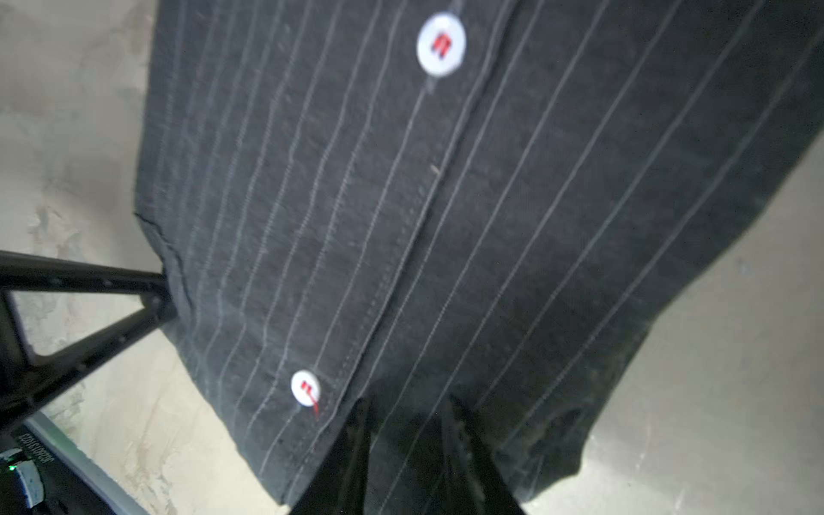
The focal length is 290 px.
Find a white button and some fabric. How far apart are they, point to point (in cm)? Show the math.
White button: pixel (442, 38), depth ≈ 8.0 cm
Fabric: pixel (416, 237), depth ≈ 9.5 cm
Offset across the image ≈ 5.1 cm
Depth offset = 9.5 - 8.0 = 1.5 cm
Distance = sqrt(offset across the image^2 + depth offset^2) = sqrt(5.1^2 + 1.5^2) = 5.3 cm
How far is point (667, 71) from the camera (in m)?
0.067
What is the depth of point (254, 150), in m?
0.111
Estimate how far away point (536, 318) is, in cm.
9.3
